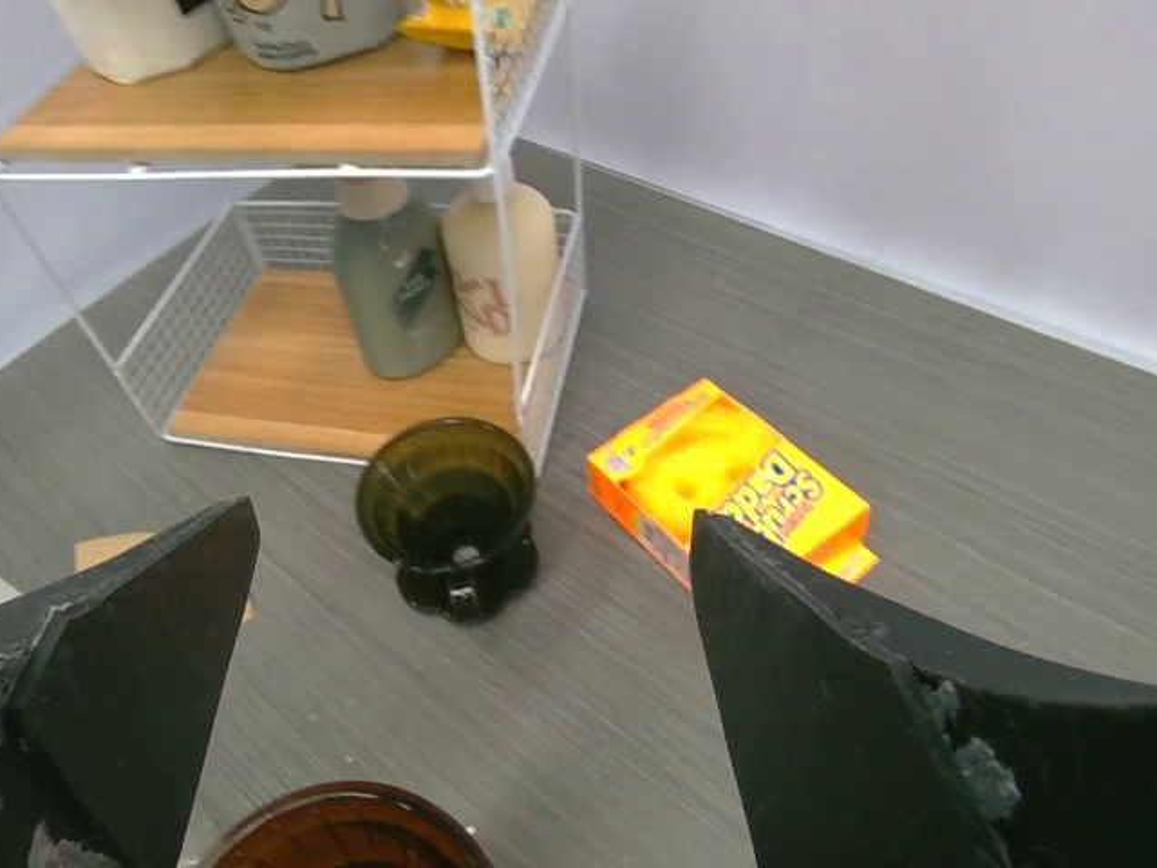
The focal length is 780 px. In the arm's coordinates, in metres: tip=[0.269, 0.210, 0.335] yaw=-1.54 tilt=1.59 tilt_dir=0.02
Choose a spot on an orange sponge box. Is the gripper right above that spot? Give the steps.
Orange sponge box: at (700, 456)
Spot straight below the gripper: below the picture
Offset right in the picture ≈ 0.101 m
Offset up in the picture ≈ 0.223 m
Picture right, in the arm's axes = (cos(yaw), sin(yaw)) = (cos(-1.54), sin(-1.54)) = (0.031, -1.000)
Picture up, in the arm's axes = (-sin(yaw), cos(yaw)) = (1.000, 0.031)
Move = offset right * picture right + offset up * picture up = 0.101 * (0.031, -1.000) + 0.223 * (1.000, 0.031) = (0.226, -0.094) m
Goal = tip + move = (0.269, 0.210) + (0.226, -0.094) = (0.495, 0.116) m
Length of the move = sqrt(0.226^2 + (-0.094)^2) = 0.245 m
Lined up (within 0.02 m)? 0.245 >= 0.02, so no
